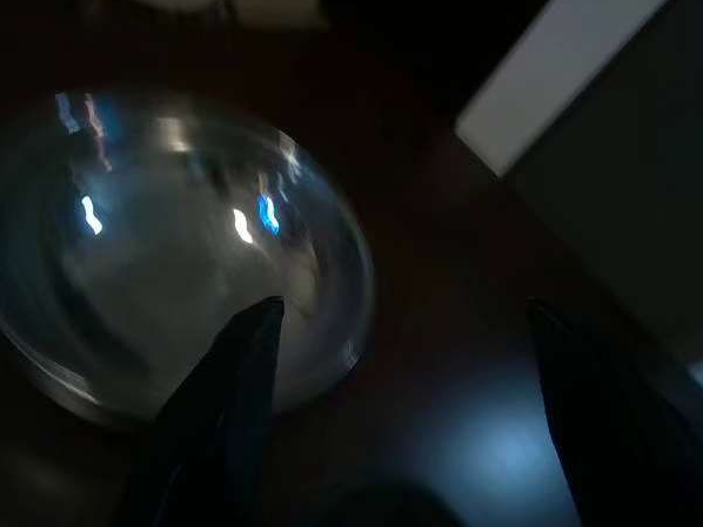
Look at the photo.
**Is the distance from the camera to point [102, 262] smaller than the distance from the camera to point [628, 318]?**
yes

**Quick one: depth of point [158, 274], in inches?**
8.2 inches

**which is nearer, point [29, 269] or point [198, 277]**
point [29, 269]

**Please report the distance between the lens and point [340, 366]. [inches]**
7.5 inches

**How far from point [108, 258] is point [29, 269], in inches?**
1.2 inches

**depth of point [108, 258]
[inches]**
7.8 inches

